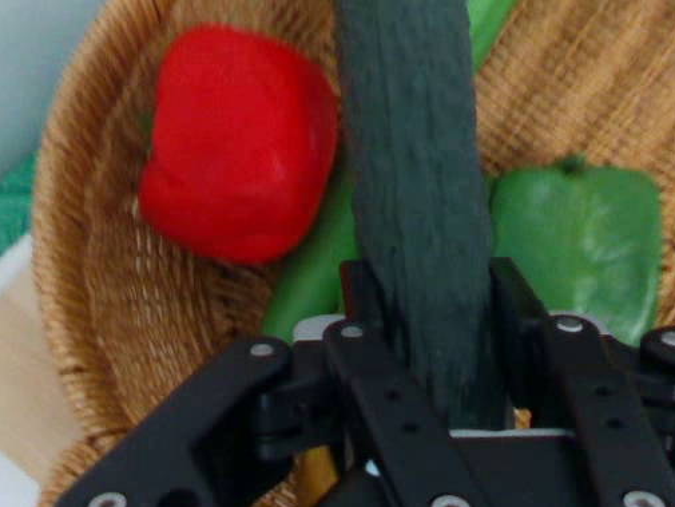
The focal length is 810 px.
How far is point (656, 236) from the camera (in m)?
0.257
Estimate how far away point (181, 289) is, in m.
0.313
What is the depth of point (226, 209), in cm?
26.7
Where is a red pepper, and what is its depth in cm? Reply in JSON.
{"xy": [238, 139], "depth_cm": 26.3}
